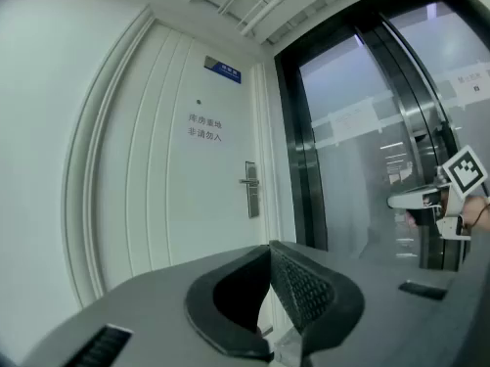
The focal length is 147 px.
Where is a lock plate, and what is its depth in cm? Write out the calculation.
Location: (251, 190)
Opposite edges: (248, 162), (250, 217)
Size in the image = sqrt((250 - 248)**2 + (217 - 162)**2) = 55 px
Physical size ~ 33.8 cm
Distance from the camera = focal length * physical size / size in the image = 147 * 33.8 / 55 = 90.3 cm
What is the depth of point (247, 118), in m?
0.970
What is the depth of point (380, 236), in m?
0.767
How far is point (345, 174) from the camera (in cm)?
96.9
